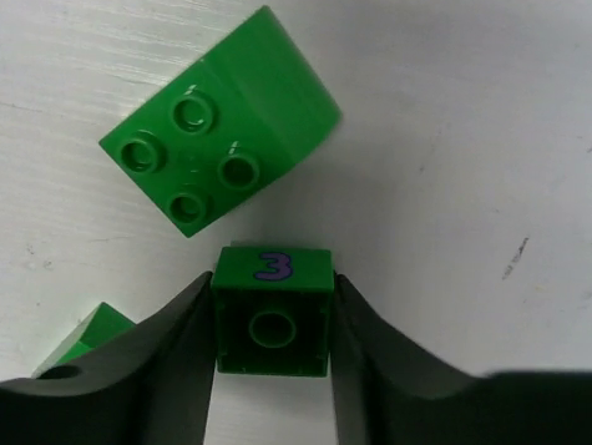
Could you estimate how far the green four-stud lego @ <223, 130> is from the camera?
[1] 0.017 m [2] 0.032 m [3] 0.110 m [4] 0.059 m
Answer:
[3] 0.110 m
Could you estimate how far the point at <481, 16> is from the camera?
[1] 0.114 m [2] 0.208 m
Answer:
[1] 0.114 m
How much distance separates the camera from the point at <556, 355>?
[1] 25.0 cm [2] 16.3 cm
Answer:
[2] 16.3 cm
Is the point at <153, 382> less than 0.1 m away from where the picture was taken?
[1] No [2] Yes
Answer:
[2] Yes
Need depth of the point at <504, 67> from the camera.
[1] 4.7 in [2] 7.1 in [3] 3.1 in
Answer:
[1] 4.7 in
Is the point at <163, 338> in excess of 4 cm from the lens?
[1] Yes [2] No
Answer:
[1] Yes
